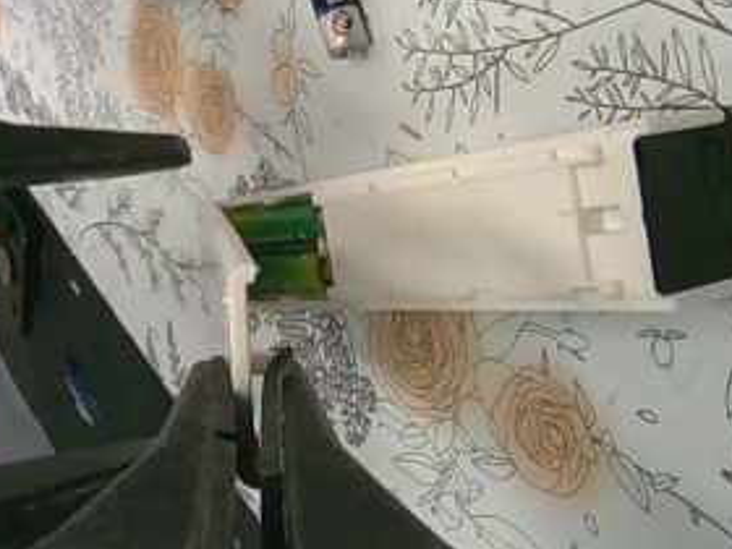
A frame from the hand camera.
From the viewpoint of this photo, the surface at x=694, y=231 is 16.2 cm away.
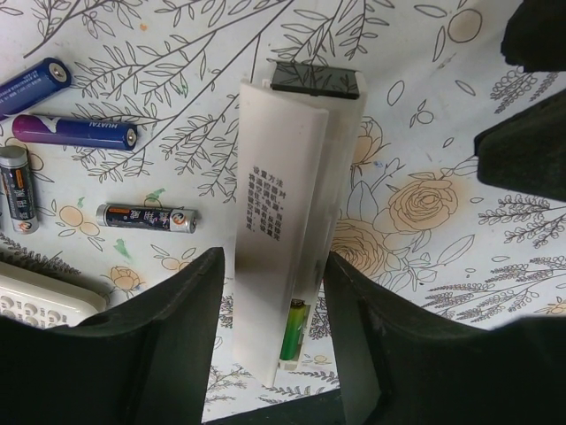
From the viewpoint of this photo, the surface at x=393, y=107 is 11.7 cm away.
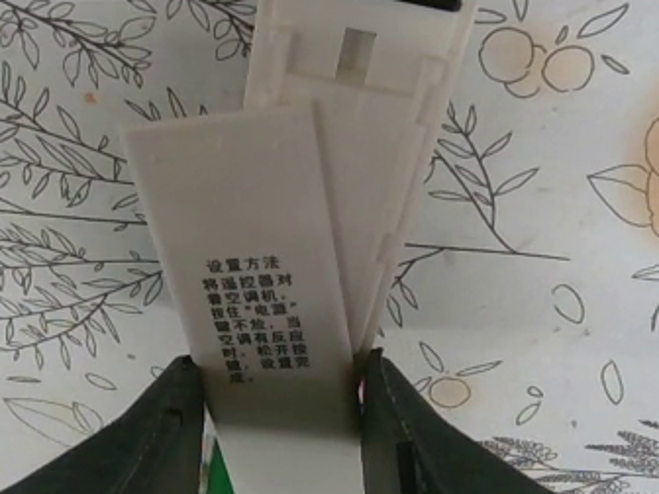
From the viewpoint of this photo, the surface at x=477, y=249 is 15.1 cm away.
